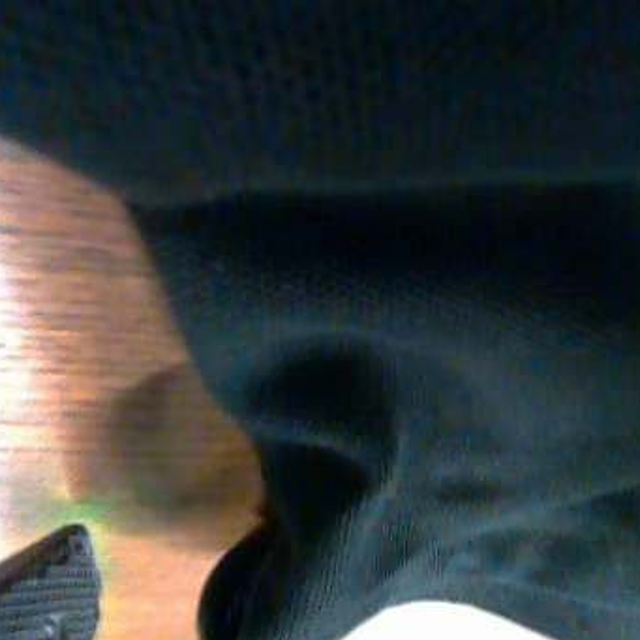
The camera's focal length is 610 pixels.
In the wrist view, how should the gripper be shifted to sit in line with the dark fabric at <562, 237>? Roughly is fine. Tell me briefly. Move 2 cm right and 5 cm up to align with the dark fabric at <562, 237>.
